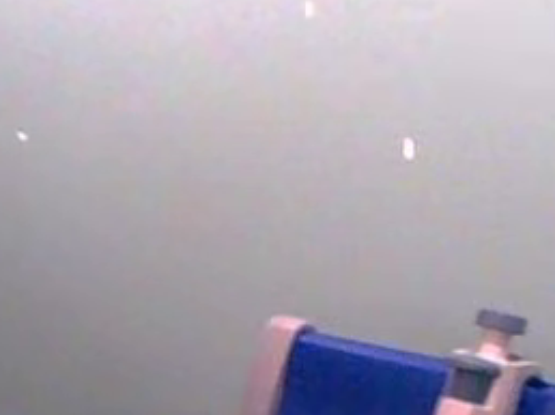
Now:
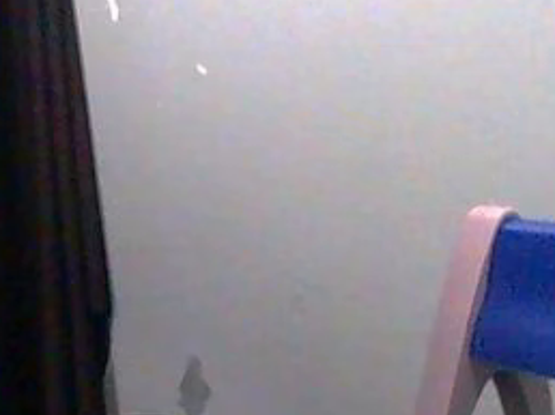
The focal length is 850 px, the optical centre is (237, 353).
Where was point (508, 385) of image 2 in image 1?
out of view
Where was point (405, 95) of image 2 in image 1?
[219, 187]
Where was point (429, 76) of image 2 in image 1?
[241, 171]
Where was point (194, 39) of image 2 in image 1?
[16, 107]
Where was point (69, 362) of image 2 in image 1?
out of view
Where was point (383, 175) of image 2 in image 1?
[198, 262]
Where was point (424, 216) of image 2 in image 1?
[236, 305]
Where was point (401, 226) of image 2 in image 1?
[214, 313]
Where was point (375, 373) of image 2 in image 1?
out of view
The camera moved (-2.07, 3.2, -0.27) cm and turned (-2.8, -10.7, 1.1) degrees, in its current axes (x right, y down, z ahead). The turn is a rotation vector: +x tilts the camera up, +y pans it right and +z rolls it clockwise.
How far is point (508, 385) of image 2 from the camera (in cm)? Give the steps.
In image 1: out of view, so can't triangulate
Depth by eye ≈ 44.0 cm
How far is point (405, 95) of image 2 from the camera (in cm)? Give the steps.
In image 1: (219, 187)
Lens distortion: small
With the camera's turn undone = (219, 187) rotated by (2.8, 10.7, -1.1) degrees = (376, 140)
Parallax in y = 140 - 95 = 45 px
Pixels from centre = 140 - 353 = -213 px
Depth = (focal length · move down - pixels from centre · move ahead) / parallax = (850 · 3.2 - (-213) · (-0.27)) / 45 = (2720 - 57.51) / 45 = 2662.49 / 45 = 59.2 cm
